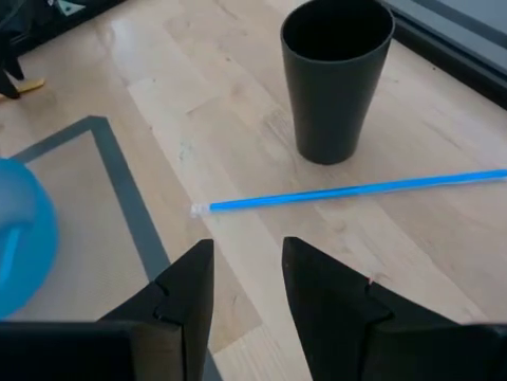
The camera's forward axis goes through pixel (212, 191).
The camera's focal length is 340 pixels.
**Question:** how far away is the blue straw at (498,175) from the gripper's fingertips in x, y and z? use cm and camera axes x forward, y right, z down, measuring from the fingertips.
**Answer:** (17.6, 22.9, -3.3)

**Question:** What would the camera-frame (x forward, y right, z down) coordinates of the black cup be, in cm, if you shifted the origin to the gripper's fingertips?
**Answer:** (16.5, 8.9, -14.8)

